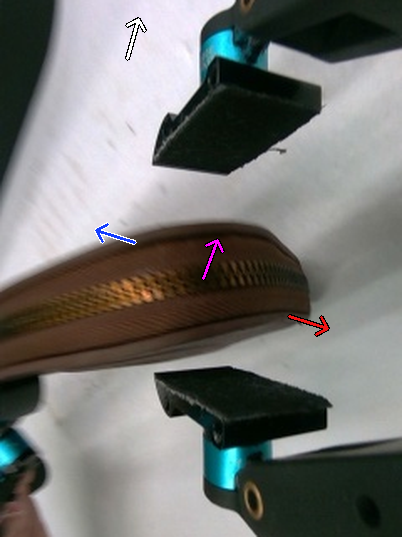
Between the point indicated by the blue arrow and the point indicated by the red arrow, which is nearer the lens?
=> The point indicated by the red arrow
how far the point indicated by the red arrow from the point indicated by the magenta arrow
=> About 6.7cm
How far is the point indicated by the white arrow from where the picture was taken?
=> About 15.8cm
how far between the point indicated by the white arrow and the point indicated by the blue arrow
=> About 9.6cm
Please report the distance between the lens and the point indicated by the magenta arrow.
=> About 9.3cm
